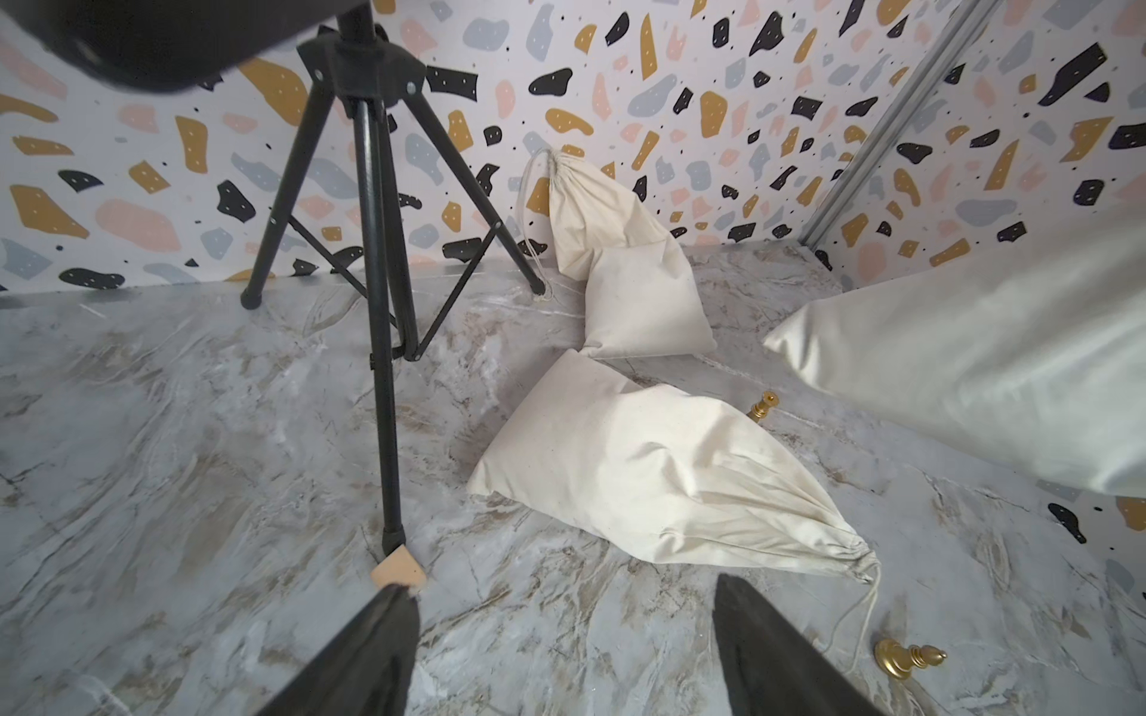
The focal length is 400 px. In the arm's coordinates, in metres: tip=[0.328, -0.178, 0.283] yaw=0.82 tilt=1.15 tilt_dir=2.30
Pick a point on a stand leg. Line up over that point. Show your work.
Stand leg: at (367, 125)
Where the gripper would land: (497, 679)
Error right in the picture ~ -0.109 m
Error up in the picture ~ 0.217 m
Picture right, in the arm's axes = (cos(yaw), sin(yaw)) = (cos(0.82), sin(0.82)) = (0.682, 0.731)
Picture up, in the arm's axes = (-sin(yaw), cos(yaw)) = (-0.731, 0.682)
Move = error right * picture right + error up * picture up = -0.109 * (0.682, 0.731) + 0.217 * (-0.731, 0.682) = (-0.233, 0.068) m
Goal = tip + move = (0.328, -0.178) + (-0.233, 0.068) = (0.095, -0.110) m
Distance to move = sqrt((-0.233)**2 + 0.068**2) = 0.243 m
Lined up before moving (within 0.02 m)? 0.243 >= 0.02, so no
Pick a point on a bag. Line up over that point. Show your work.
Bag: at (642, 299)
Where the gripper would land: (497, 679)
Error right in the picture ~ 0.121 m
Error up in the picture ~ 0.317 m
Picture right, in the arm's axes = (cos(yaw), sin(yaw)) = (cos(0.82), sin(0.82)) = (0.682, 0.731)
Picture up, in the arm's axes = (-sin(yaw), cos(yaw)) = (-0.731, 0.682)
Move = error right * picture right + error up * picture up = 0.121 * (0.682, 0.731) + 0.317 * (-0.731, 0.682) = (-0.149, 0.305) m
Goal = tip + move = (0.328, -0.178) + (-0.149, 0.305) = (0.179, 0.127) m
Distance to move = sqrt((-0.149)**2 + 0.305**2) = 0.339 m
Lined up before moving (within 0.02 m)? 0.339 >= 0.02, so no
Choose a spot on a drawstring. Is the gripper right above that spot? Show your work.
Drawstring: at (869, 598)
Where the gripper would land: (497, 679)
Error right in the picture ~ 0.355 m
Error up in the picture ~ 0.063 m
Picture right, in the arm's axes = (cos(yaw), sin(yaw)) = (cos(0.82), sin(0.82)) = (0.682, 0.731)
Picture up, in the arm's axes = (-sin(yaw), cos(yaw)) = (-0.731, 0.682)
Move = error right * picture right + error up * picture up = 0.355 * (0.682, 0.731) + 0.063 * (-0.731, 0.682) = (0.196, 0.302) m
Goal = tip + move = (0.328, -0.178) + (0.196, 0.302) = (0.524, 0.124) m
Distance to move = sqrt(0.196**2 + 0.302**2) = 0.360 m
Lined up (within 0.02 m)? 0.360 >= 0.02, so no
